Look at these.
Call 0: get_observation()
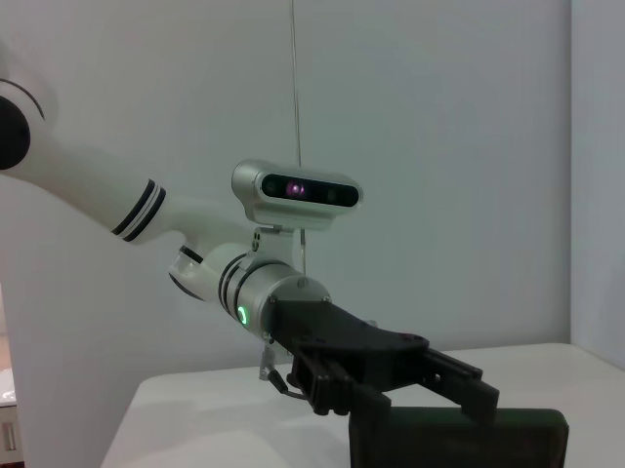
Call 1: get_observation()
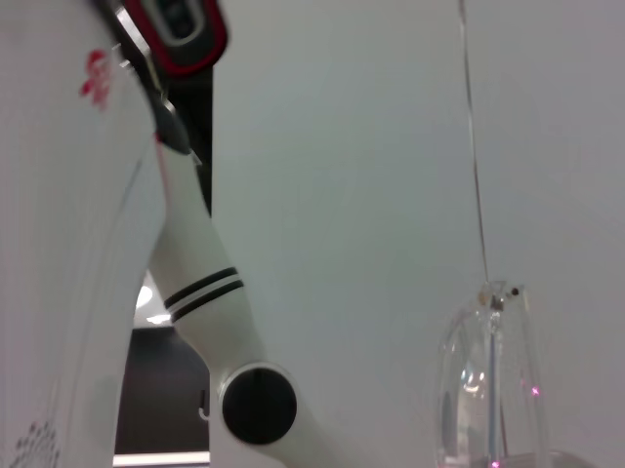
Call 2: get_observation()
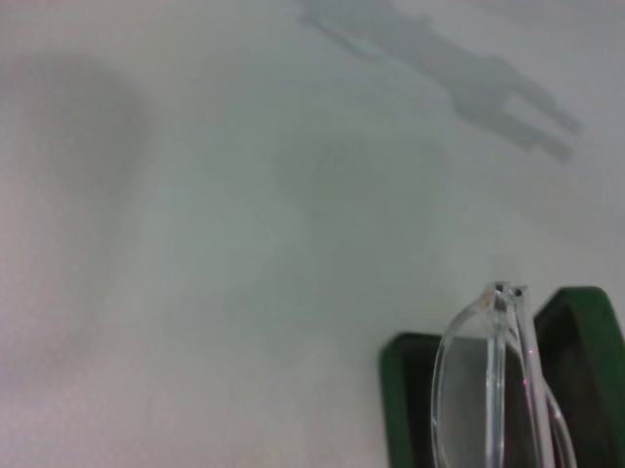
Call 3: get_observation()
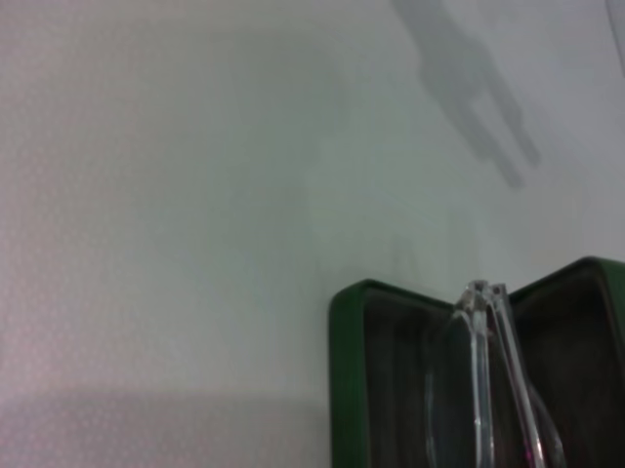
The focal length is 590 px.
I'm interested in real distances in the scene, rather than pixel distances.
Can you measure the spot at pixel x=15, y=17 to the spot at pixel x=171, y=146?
It comes to 5.6 cm.
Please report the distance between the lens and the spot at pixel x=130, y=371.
That's 15.6 cm.
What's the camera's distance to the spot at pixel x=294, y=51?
Somewhere near 25.5 cm.
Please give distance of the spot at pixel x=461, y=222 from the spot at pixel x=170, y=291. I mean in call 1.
roughly 46.6 cm
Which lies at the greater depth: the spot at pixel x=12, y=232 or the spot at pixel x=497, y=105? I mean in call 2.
The farther one is the spot at pixel x=497, y=105.
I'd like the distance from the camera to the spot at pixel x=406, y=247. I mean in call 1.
Roughly 82.2 cm.
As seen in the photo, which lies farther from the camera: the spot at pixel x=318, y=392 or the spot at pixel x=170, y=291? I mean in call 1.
The spot at pixel x=318, y=392 sits farther back.
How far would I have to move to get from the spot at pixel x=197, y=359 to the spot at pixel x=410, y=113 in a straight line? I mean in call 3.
It comes to 17.9 cm.
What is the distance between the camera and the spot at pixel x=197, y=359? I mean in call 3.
Roughly 17.0 cm.
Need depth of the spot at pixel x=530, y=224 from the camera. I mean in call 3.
Close to 33.8 cm.
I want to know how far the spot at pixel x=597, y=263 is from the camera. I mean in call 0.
Somewhere near 78.4 cm.
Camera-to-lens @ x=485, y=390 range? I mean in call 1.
Depth: 75.5 cm.
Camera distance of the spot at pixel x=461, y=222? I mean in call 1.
82.1 cm, roughly.
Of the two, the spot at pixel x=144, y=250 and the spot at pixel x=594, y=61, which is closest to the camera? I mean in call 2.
The nearer one is the spot at pixel x=144, y=250.
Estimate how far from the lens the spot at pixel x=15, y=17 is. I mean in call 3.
I'd estimate 17.2 cm.
